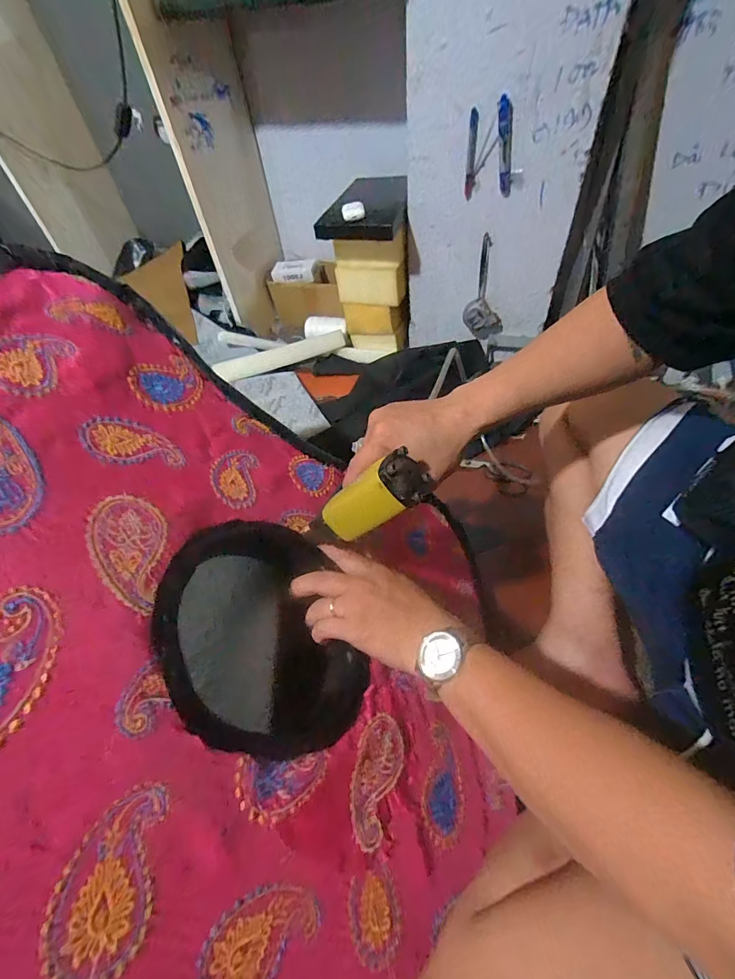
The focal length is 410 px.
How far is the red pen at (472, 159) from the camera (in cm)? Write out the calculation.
Opposite edges: (475, 107), (469, 200)
Physical size across the view ≈ 17.5 cm
Size in pixels = √((475 − 469)² + (200 − 107)²) = 93 px
Depth = focal length × physical size ÷ size in pixels = 410 × 17.5 ÷ 93 = 77.2 cm
